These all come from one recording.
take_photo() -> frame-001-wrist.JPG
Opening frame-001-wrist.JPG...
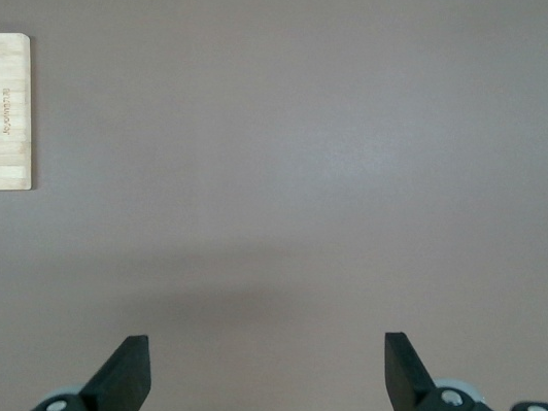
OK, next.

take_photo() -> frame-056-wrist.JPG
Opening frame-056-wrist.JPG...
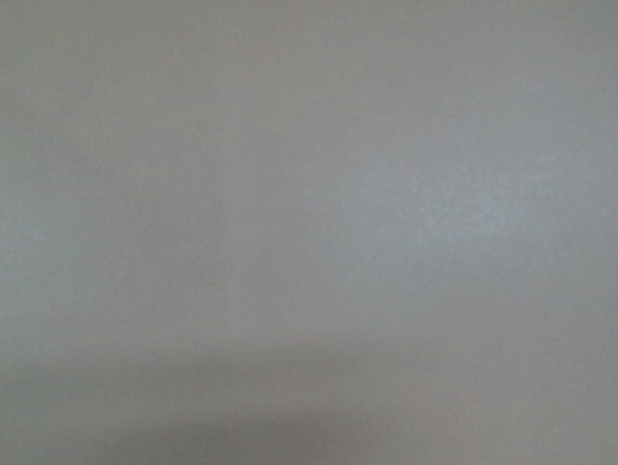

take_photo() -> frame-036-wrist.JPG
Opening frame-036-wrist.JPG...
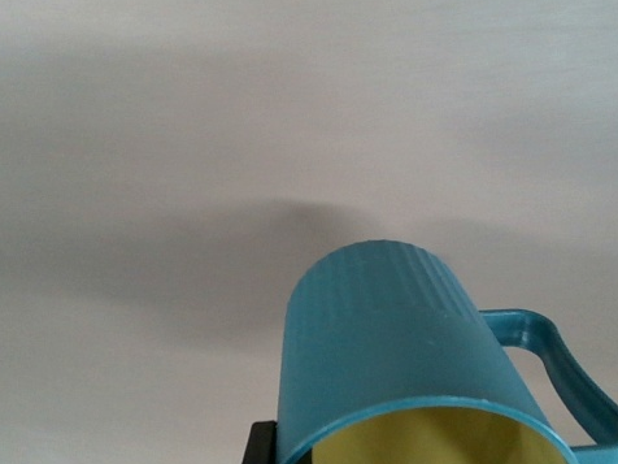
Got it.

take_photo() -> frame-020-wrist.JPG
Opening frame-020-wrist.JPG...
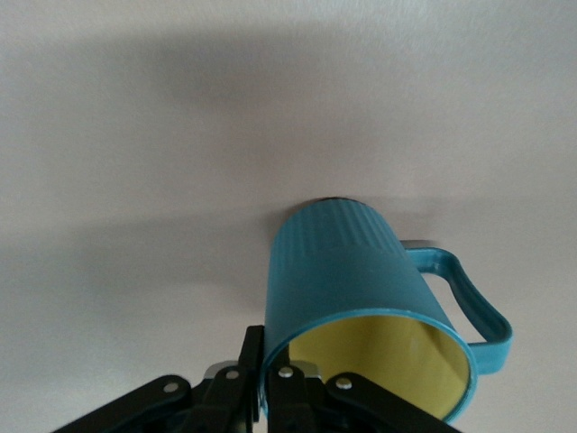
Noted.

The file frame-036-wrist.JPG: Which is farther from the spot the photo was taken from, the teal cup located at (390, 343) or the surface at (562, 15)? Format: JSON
{"estimate": "surface at (562, 15)"}
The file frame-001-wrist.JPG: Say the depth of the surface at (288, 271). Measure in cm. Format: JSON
{"estimate_cm": 62.2}
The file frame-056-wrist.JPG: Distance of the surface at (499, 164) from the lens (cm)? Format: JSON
{"estimate_cm": 60.6}
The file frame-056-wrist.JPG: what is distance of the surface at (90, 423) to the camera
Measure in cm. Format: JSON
{"estimate_cm": 63.6}
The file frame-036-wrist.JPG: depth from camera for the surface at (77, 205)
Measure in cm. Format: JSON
{"estimate_cm": 27.7}
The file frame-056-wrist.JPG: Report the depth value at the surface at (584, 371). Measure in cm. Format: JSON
{"estimate_cm": 58.4}
